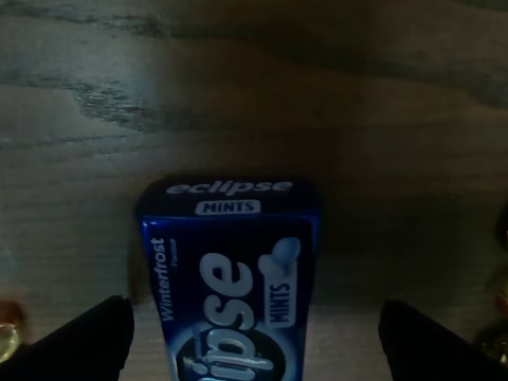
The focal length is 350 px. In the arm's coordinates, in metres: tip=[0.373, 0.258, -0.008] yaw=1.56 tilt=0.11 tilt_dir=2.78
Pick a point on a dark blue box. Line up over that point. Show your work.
Dark blue box: at (231, 228)
Where the gripper would land: (261, 300)
Gap right in the image ≈ -0.007 m
Gap up in the image ≈ 0.033 m
Image right, in the arm's axes = (cos(yaw), sin(yaw)) = (cos(1.56), sin(1.56)) = (0.011, 1.000)
Image up, in the arm's axes = (-sin(yaw), cos(yaw)) = (-1.000, 0.011)
Move = gap right · image right + gap up · image up = -0.007 · (0.011, 1.000) + 0.033 · (-1.000, 0.011) = (-0.033, -0.007) m
Goal = tip + move = (0.373, 0.258) + (-0.033, -0.007) = (0.340, 0.251) m
Length of the move = √((-0.033)² + (-0.007)²) = 0.034 m
Lined up already (within 0.02 m)? 0.034 ≥ 0.02, so no
